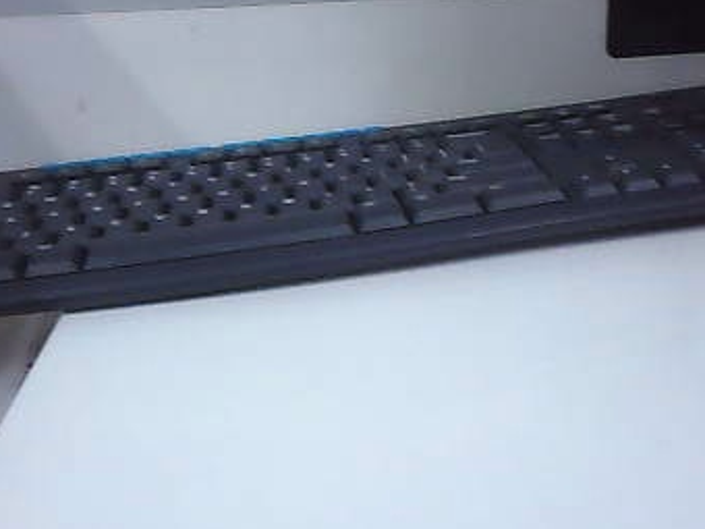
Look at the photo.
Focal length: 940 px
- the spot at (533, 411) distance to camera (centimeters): 31.2
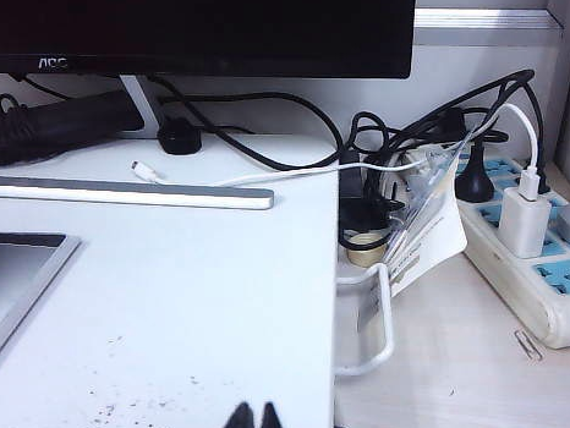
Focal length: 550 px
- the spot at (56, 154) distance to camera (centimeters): 50.7
